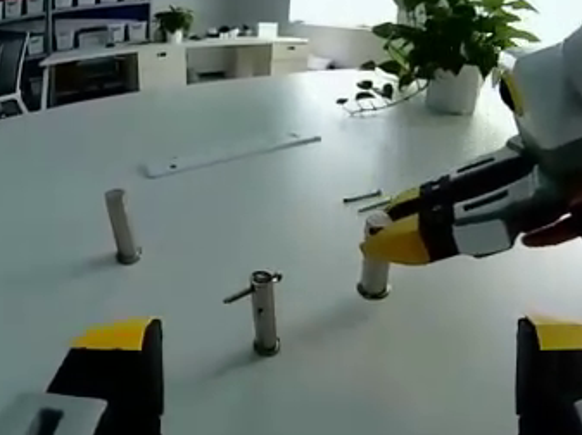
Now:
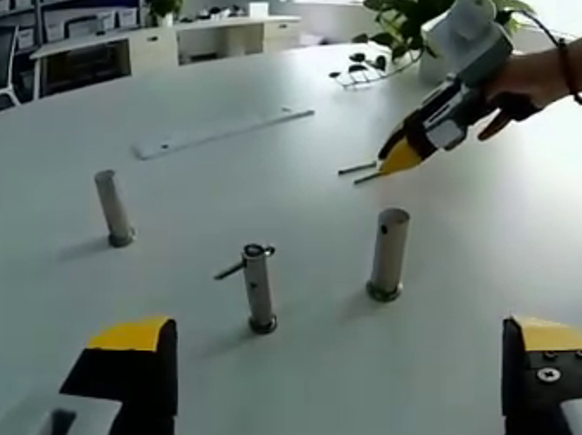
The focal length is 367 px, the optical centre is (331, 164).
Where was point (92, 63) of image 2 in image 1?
[100, 74]
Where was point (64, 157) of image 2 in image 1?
[72, 171]
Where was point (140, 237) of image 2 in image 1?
[146, 255]
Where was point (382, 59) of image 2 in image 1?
[389, 87]
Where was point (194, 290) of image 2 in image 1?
[199, 311]
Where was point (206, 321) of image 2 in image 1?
[212, 343]
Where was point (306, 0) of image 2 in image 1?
[315, 23]
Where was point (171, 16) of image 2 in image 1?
[181, 33]
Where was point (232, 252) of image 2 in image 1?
[239, 278]
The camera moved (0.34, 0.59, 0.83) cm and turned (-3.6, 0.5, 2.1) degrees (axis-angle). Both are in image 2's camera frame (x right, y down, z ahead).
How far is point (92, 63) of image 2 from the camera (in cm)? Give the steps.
Same point in image 1: (100, 74)
Lens distortion: too large to triangulate
Depth by eye ≈ 344.8 cm
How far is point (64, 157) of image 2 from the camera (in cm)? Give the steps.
Same point in image 1: (72, 171)
Lens distortion: too large to triangulate
Depth by eye ≈ 42.3 cm
